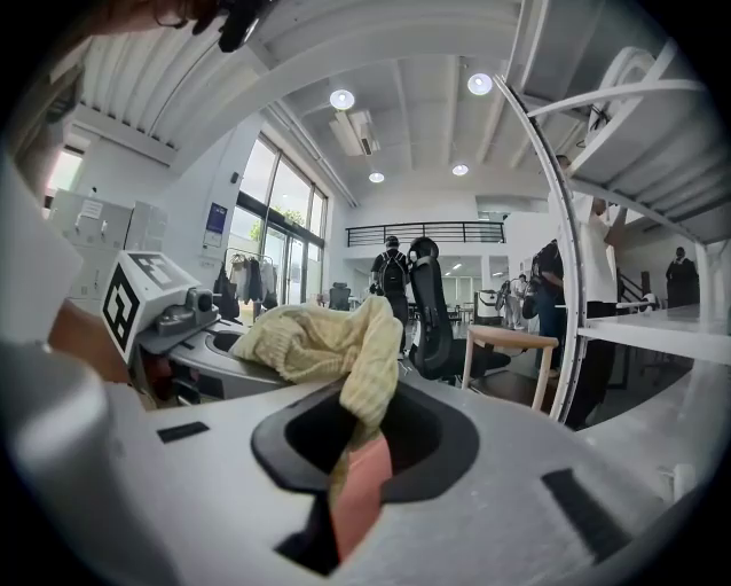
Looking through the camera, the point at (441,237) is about 586 centimeters away.
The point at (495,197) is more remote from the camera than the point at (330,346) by 521 centimeters.
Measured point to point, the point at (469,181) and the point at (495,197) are 126 centimeters apart.
